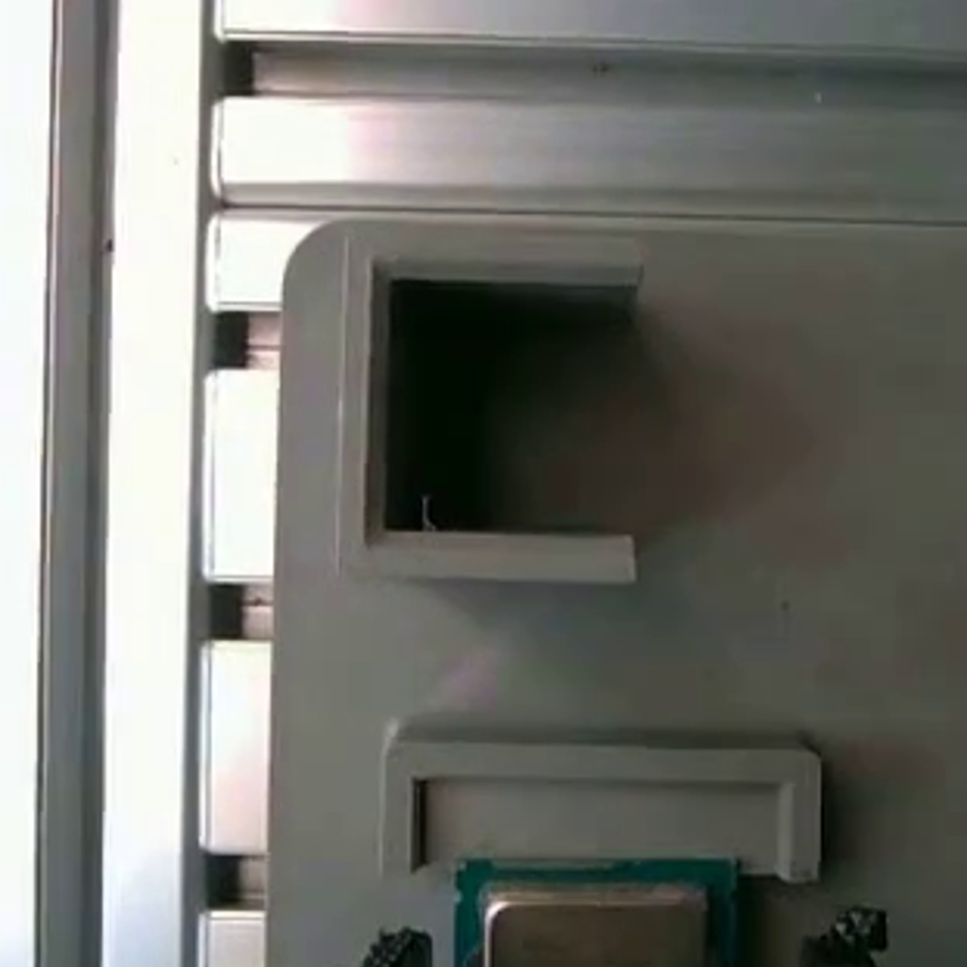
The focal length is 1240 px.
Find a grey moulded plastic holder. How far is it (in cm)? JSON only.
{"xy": [455, 309], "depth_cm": 15.7}
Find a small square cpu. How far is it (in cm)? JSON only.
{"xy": [598, 962], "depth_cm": 16.1}
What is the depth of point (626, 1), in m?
0.18
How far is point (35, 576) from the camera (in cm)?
18.1
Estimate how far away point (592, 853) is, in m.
0.17
